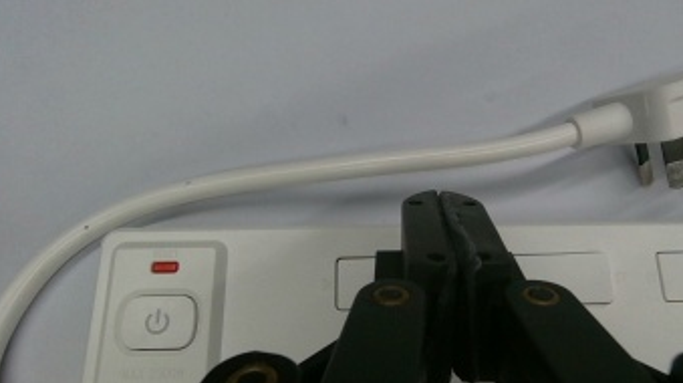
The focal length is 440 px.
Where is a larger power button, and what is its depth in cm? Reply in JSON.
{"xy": [158, 319], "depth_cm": 10.8}
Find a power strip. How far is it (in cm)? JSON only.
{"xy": [212, 295], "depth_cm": 11.1}
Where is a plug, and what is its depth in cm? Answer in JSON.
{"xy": [679, 103], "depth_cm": 12.3}
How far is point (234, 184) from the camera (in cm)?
13.5
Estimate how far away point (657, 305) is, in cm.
11.6
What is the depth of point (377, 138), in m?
0.153
